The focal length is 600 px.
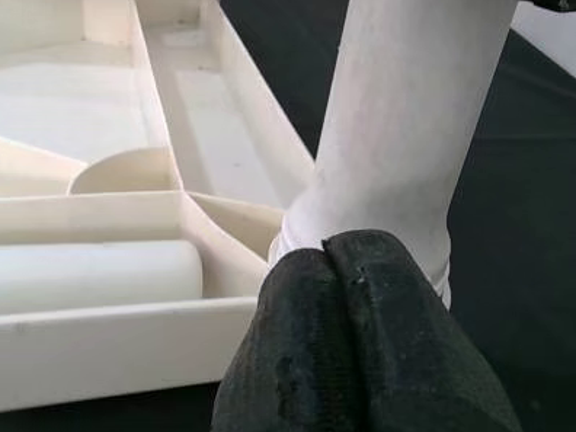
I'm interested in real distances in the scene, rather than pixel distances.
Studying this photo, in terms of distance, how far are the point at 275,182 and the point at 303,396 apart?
18.2 cm

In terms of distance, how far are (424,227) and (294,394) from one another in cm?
9.5

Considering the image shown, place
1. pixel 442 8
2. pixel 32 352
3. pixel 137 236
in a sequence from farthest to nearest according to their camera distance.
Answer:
1. pixel 137 236
2. pixel 32 352
3. pixel 442 8

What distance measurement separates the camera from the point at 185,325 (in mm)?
148

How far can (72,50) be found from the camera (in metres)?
0.323

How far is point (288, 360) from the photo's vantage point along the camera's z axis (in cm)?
6.4

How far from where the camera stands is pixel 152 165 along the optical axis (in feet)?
0.890

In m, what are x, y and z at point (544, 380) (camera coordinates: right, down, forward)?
(0.093, 0.059, 0.211)

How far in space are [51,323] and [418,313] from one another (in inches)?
3.81

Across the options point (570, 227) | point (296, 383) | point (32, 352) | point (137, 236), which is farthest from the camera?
point (570, 227)

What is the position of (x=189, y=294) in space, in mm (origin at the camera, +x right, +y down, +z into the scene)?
(-28, 23, 168)

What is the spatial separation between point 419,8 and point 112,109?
10.04 inches

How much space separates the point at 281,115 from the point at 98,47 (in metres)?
0.144

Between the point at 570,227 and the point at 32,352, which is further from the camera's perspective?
the point at 570,227

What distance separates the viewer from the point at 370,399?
2.41 inches

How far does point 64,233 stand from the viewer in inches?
8.94

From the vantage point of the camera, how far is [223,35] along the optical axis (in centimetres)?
33.1

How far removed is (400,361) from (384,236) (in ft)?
0.102

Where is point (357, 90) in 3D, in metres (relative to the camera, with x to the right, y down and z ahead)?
(0.016, -0.028, 0.131)

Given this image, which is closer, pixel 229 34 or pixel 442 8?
pixel 442 8

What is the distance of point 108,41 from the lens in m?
0.331

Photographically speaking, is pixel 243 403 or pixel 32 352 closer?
pixel 243 403

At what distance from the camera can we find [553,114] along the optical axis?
1.350 feet
